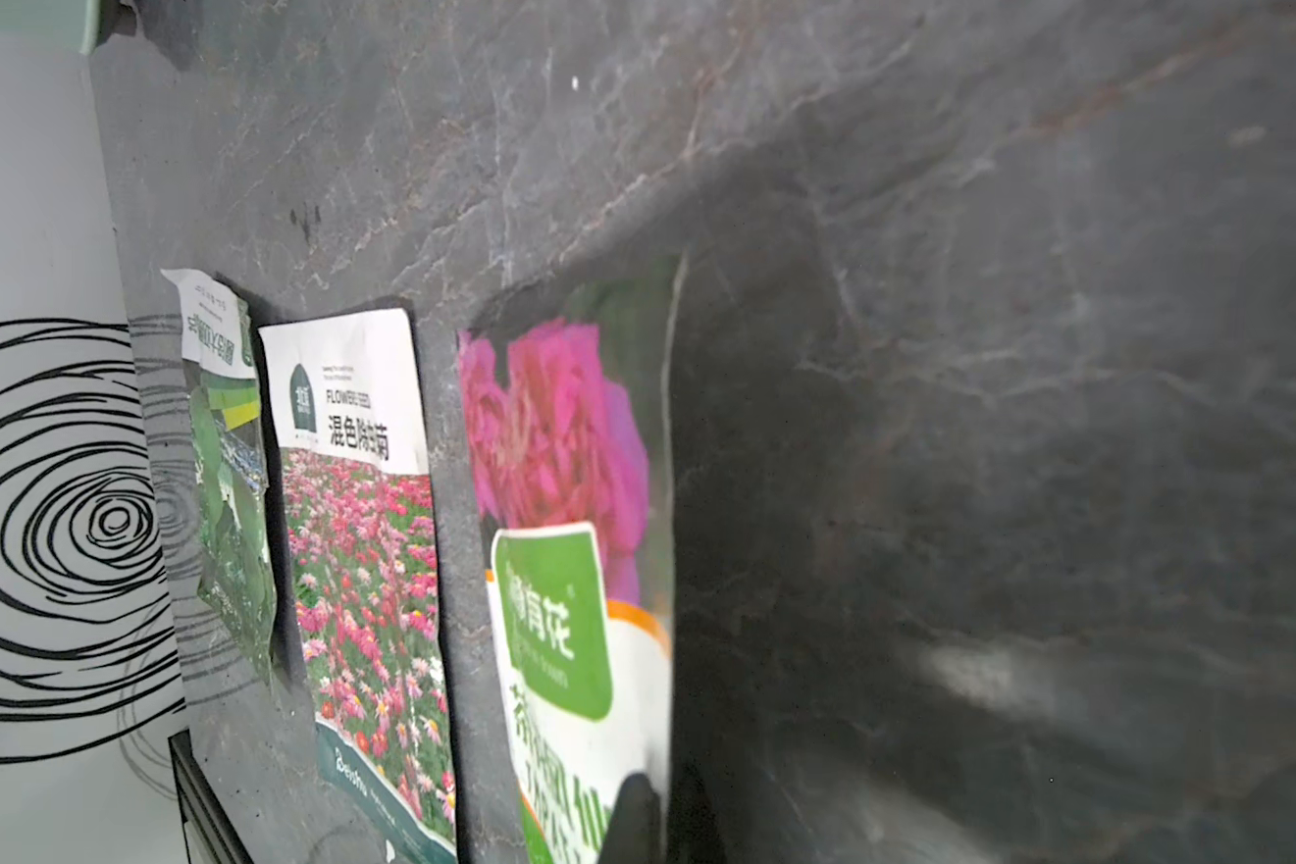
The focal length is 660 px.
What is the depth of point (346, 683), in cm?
24.4
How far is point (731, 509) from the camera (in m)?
0.112
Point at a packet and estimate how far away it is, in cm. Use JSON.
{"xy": [343, 374], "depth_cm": 21.0}
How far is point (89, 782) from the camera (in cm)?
53.2
